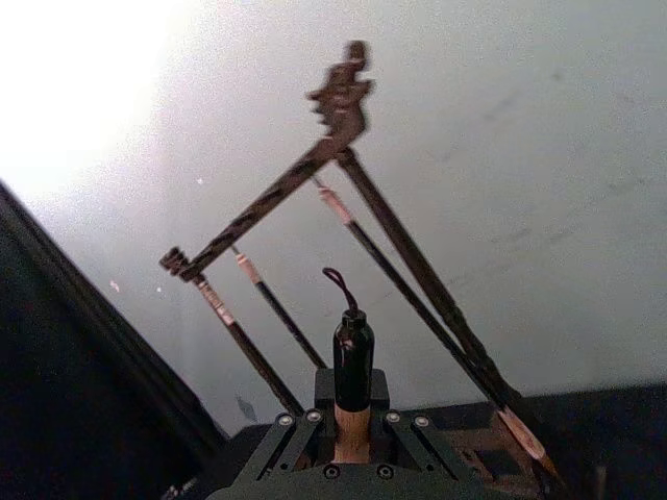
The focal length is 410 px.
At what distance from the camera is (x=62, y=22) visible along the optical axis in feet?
1.92

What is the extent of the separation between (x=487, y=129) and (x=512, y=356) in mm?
253

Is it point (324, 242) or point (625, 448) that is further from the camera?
point (324, 242)

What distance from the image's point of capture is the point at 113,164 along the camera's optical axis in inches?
27.46

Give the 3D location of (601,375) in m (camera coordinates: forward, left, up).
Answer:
(0.402, -0.268, -0.124)

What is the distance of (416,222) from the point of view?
16.96 inches

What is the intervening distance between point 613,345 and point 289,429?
1.237ft

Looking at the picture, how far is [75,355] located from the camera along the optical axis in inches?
37.98

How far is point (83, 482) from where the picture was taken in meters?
0.88

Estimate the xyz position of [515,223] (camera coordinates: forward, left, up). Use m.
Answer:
(0.374, -0.169, 0.025)

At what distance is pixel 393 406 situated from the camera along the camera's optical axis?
61.5cm

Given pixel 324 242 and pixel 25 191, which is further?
pixel 25 191

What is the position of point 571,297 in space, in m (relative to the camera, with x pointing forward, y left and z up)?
(0.380, -0.225, -0.044)

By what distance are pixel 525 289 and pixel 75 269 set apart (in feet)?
3.41

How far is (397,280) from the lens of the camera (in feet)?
0.84

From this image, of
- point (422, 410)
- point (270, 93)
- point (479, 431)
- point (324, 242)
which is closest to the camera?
point (479, 431)

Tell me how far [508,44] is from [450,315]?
211 millimetres

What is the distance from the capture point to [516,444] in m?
0.27

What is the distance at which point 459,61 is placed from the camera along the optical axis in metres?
0.33

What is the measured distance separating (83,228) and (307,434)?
0.95m

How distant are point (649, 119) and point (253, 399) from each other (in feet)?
2.66

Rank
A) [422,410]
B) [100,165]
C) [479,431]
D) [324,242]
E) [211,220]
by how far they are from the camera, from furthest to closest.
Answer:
[100,165]
[211,220]
[422,410]
[324,242]
[479,431]

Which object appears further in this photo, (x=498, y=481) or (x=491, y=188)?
(x=491, y=188)
